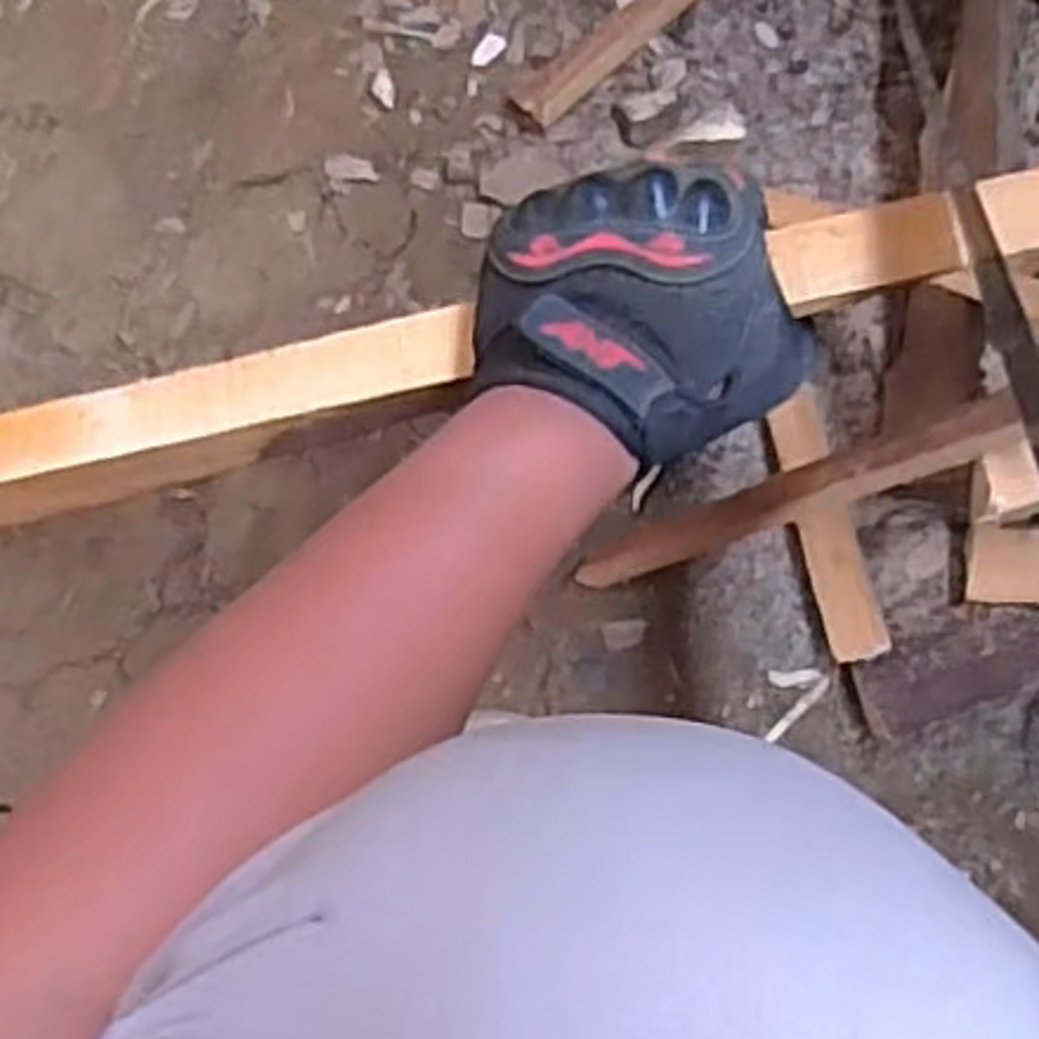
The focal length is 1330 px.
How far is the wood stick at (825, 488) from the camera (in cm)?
59.4
